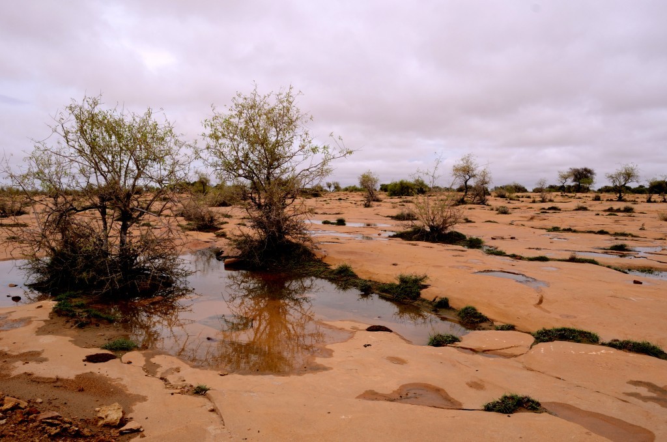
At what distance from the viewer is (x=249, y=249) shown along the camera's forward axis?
40.2 ft

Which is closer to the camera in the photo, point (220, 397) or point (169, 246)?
point (220, 397)

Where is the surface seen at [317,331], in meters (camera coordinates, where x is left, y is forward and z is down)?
(0.31, 7.01, 2.12)

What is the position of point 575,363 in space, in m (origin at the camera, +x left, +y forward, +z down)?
(-3.65, 5.50, 2.15)

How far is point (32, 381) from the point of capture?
4336 millimetres

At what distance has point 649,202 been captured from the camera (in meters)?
34.4

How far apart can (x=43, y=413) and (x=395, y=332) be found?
5339 mm

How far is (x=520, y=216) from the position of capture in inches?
1050

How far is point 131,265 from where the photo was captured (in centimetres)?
890

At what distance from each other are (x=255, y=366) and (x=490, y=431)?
324 centimetres

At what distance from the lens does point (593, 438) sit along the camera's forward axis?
3.51 metres

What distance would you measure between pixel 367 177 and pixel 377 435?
35.3 meters

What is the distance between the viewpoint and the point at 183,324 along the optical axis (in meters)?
7.18

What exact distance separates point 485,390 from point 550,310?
12.6ft

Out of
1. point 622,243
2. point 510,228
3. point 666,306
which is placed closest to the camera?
point 666,306

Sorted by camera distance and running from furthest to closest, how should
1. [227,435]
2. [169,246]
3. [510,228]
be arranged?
[510,228], [169,246], [227,435]

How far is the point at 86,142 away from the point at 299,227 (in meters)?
6.47

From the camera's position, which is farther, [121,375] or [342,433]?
[121,375]

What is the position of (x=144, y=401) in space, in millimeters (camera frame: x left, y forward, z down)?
(2122, 4086, 2027)

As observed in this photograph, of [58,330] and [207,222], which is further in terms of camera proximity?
[207,222]

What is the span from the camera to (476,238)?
16.0 m

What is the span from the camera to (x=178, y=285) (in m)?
9.60

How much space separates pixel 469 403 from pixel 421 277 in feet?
18.3
